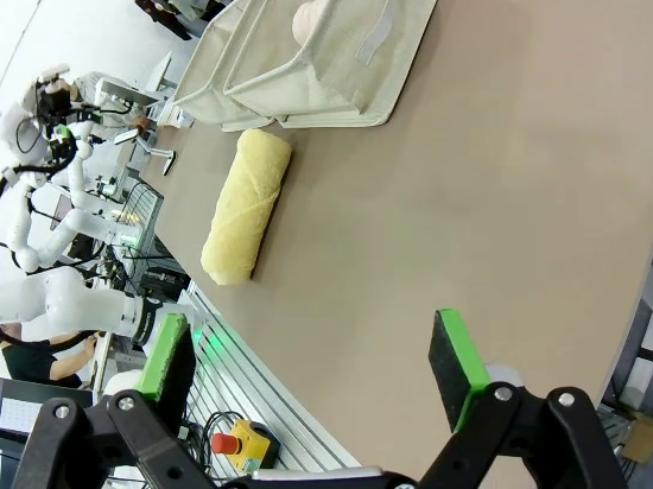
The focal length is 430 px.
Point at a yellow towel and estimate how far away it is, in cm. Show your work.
Location: (253, 183)
Edges: (218, 284), (269, 134)
Size in the image = √((269 - 218)² + (284 - 134)²) = 158 px
Physical size ≈ 22.1 cm
Depth = focal length · physical size / size in the image = 430 · 22.1 / 158 = 60.1 cm
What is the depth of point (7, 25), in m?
3.17
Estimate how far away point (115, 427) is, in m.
0.09
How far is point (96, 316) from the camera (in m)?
0.93
